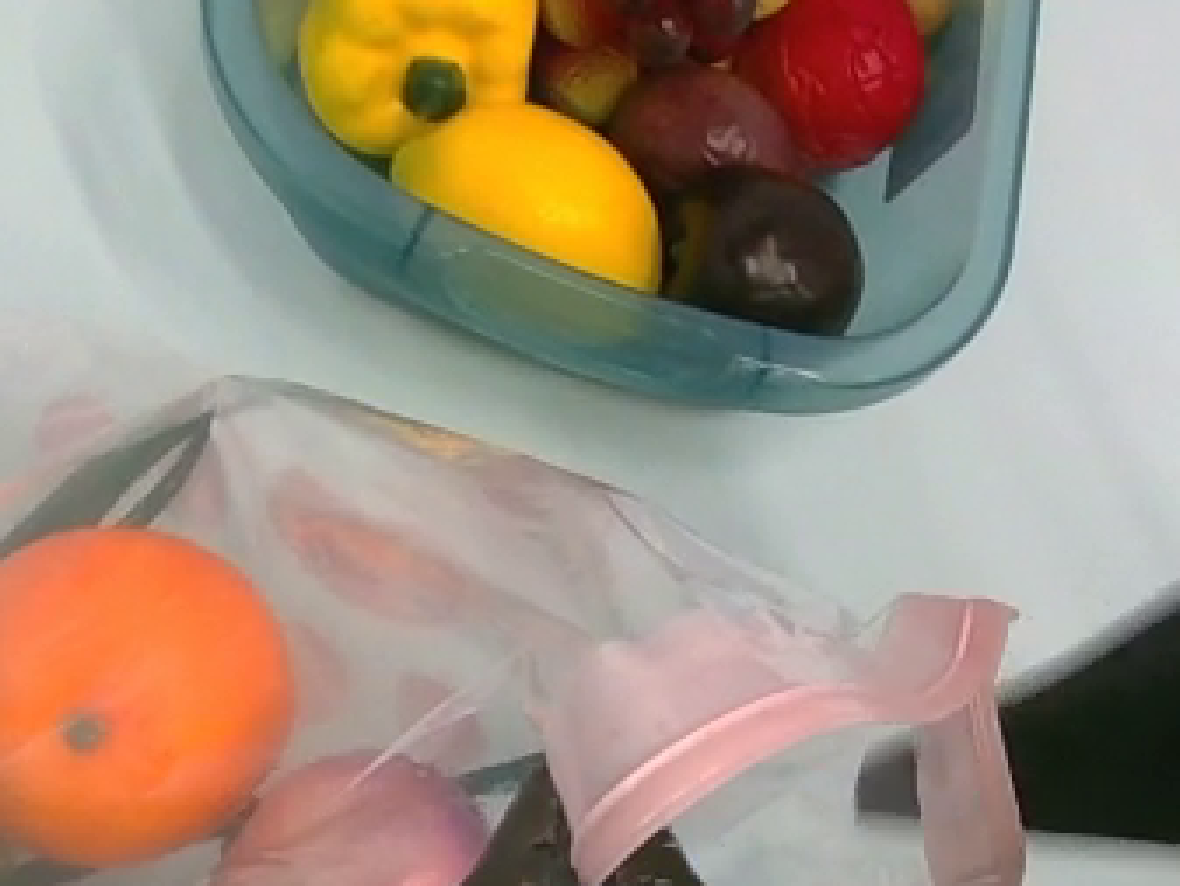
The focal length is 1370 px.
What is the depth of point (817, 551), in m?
0.45
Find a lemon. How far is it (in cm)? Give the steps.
Pixel: (512, 169)
Opposite edges: (427, 132), (657, 228)
Apparent span = sqrt((657 - 427)**2 + (228 - 132)**2) = 249 px
Physical span ~ 7.2 cm
Distance from the camera = focal length * physical span / apparent span = 1370 * 7.2 / 249 = 39.6 cm
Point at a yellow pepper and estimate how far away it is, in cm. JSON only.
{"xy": [421, 12], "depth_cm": 39.7}
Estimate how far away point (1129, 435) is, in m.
0.51
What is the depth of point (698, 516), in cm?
43.9
